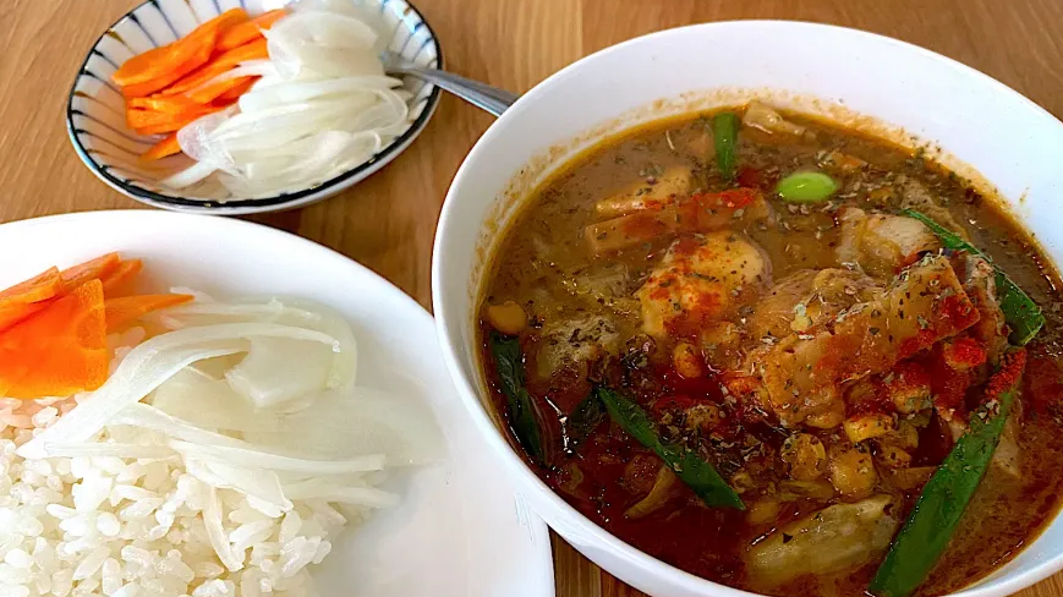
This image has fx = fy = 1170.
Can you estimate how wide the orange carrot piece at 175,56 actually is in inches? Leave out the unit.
0.4
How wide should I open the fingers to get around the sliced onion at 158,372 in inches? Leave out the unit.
0.4
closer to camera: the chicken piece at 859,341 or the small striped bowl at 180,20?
chicken piece
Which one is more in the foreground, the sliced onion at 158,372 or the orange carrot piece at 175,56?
sliced onion
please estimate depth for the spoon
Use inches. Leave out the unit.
14.4
